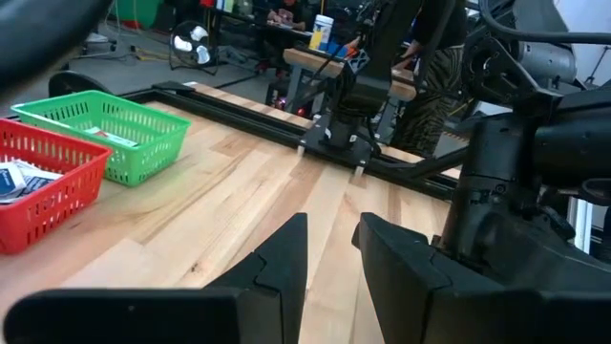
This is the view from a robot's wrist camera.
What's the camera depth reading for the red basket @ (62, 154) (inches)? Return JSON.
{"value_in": 12.2}
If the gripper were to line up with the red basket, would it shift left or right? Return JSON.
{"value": "left"}
